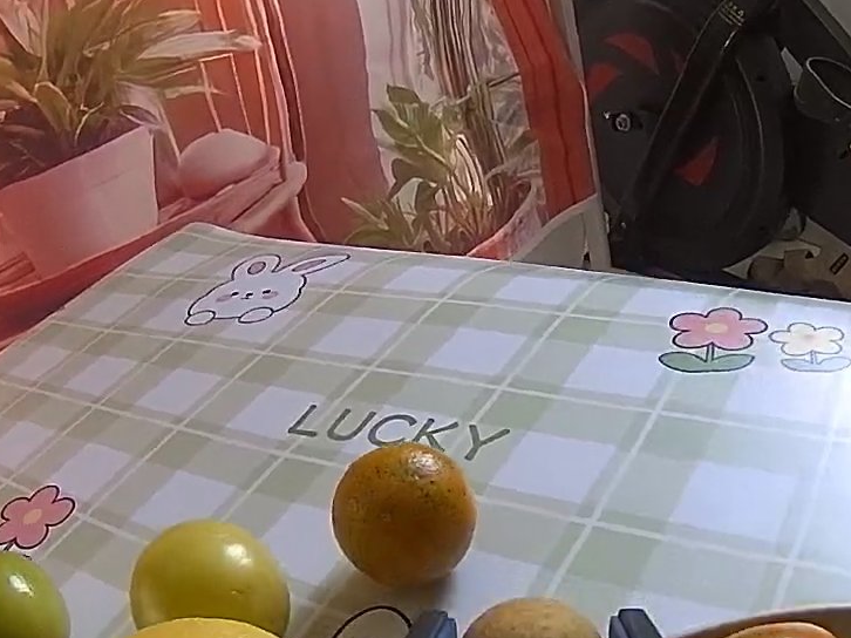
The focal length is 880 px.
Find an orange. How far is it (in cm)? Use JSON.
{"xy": [404, 513], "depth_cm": 24.5}
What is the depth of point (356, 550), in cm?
25.3
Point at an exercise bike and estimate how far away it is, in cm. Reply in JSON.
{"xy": [826, 88], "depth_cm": 72.4}
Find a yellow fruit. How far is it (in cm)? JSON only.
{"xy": [211, 577], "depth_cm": 22.4}
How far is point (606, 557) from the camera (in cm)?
26.5
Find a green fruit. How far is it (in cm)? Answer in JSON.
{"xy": [2, 616], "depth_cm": 23.3}
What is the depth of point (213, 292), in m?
0.48
